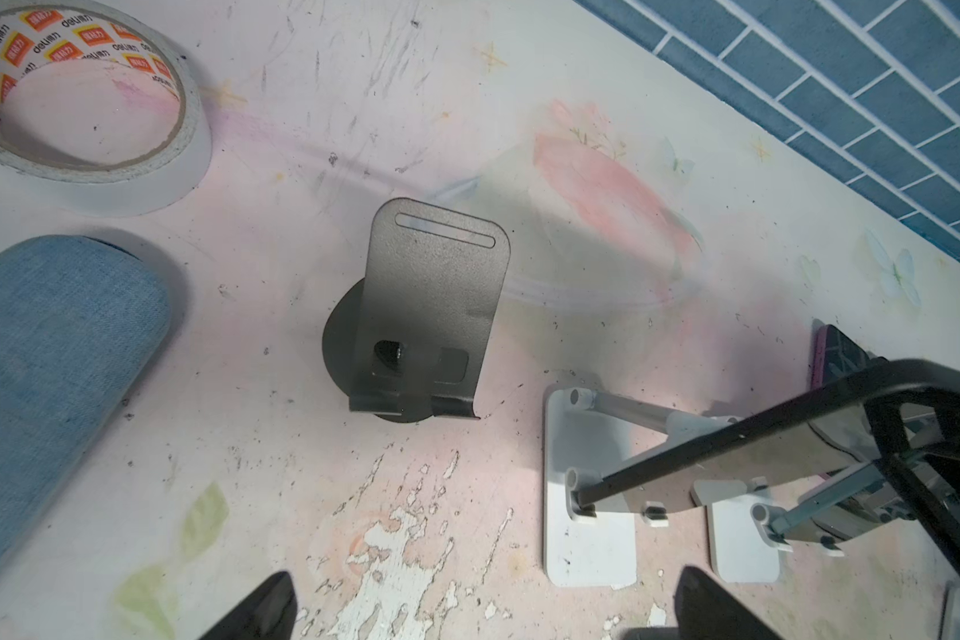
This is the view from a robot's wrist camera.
Question: Swiping the blue fabric roll at (36,392) toward the gripper: left or right, from the camera's view?
Answer: right

Question: In normalised coordinates running from -1 at the left edge to +1 at the right edge, is the tape roll at (72,95)'s horizontal coordinate negative or positive?
Answer: negative

